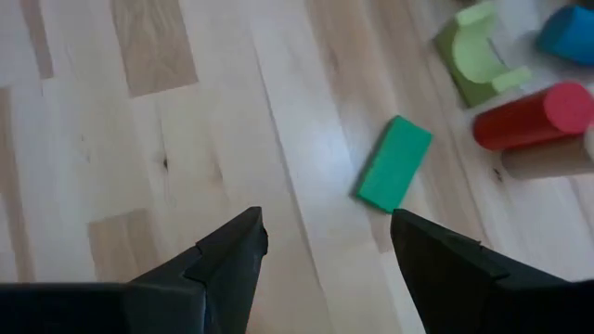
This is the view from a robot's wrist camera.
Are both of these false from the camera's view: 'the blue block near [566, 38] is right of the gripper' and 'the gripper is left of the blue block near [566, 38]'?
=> No
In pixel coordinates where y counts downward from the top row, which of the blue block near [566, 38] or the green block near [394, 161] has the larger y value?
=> The green block
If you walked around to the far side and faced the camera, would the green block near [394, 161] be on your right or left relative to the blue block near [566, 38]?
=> Right
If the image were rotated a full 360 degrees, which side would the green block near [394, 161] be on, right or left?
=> Right
